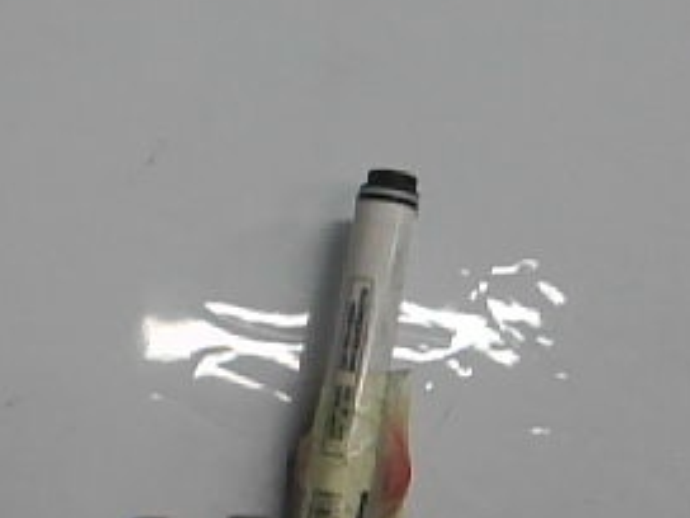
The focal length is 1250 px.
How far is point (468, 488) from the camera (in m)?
0.327
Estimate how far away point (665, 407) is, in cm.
33.5
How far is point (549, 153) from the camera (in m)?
0.336
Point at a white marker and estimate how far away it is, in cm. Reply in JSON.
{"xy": [341, 445], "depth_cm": 29.6}
